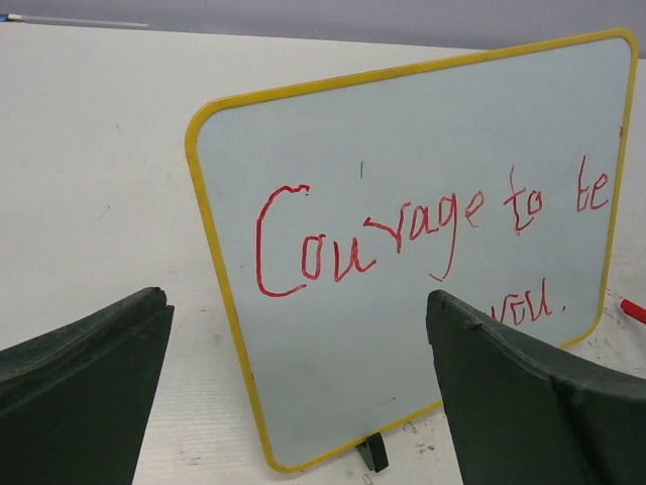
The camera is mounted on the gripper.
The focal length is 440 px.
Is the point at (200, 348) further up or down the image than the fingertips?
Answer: down
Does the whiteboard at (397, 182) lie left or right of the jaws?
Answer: right
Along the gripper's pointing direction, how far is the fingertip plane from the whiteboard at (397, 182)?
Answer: 5.2 in
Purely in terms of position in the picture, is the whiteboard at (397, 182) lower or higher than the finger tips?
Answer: higher
